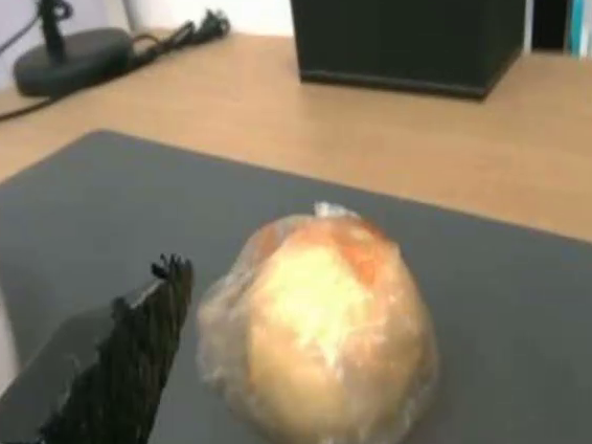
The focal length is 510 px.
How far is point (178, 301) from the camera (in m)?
0.12
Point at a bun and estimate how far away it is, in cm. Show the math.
Position in the image: (329, 340)
Edges: (234, 263), (421, 411)
Apparent size = √((421 - 234)² + (411 - 263)²) = 238 px
Real size ≈ 9.0 cm
Distance from the camera = focal length × real size / apparent size = 510 × 9.0 / 238 = 19.3 cm
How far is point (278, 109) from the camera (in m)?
0.48
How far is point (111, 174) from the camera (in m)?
0.41
